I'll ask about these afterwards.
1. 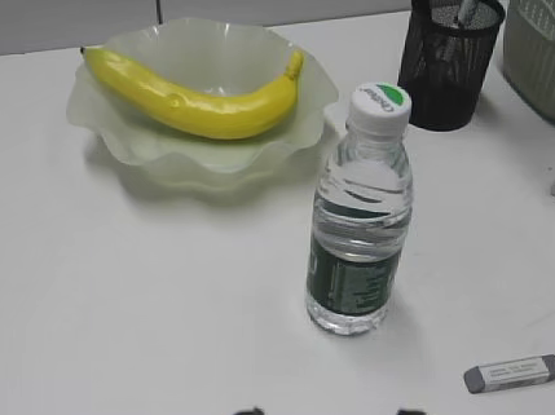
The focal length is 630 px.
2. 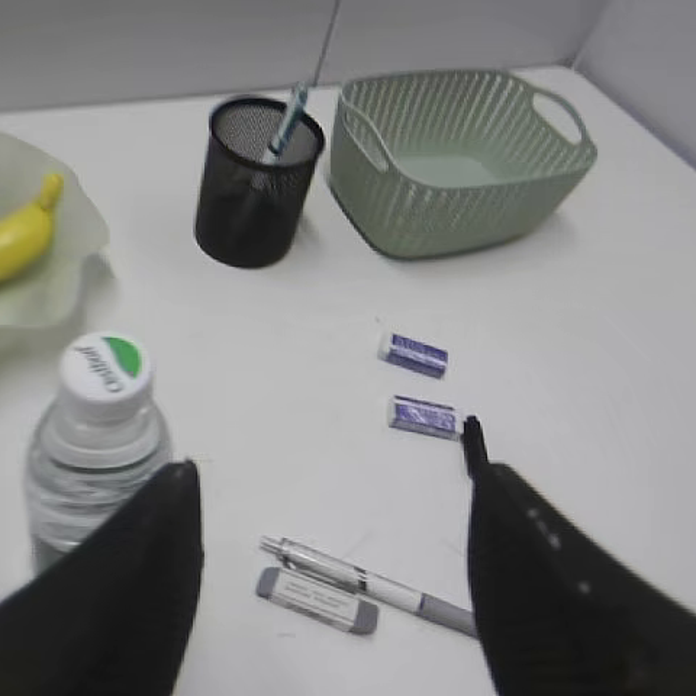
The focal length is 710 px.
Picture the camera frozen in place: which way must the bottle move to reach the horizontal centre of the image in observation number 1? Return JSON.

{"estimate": "left"}

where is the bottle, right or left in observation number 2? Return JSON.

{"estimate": "left"}

